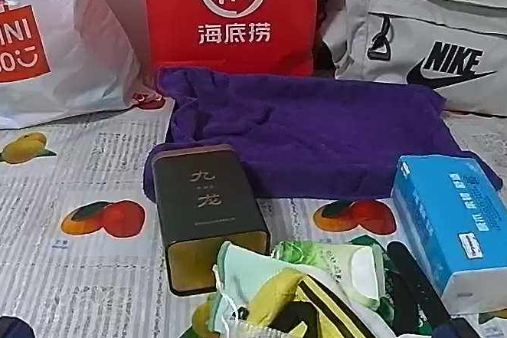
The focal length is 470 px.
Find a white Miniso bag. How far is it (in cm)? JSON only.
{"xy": [21, 8], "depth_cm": 46.3}
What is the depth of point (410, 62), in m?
0.607
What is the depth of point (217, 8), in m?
0.586
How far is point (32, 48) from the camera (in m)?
0.498
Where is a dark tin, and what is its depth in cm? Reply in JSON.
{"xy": [208, 211], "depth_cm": 36.6}
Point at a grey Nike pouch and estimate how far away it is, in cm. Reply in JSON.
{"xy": [434, 50], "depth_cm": 59.8}
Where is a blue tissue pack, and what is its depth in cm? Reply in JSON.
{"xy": [465, 226], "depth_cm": 35.9}
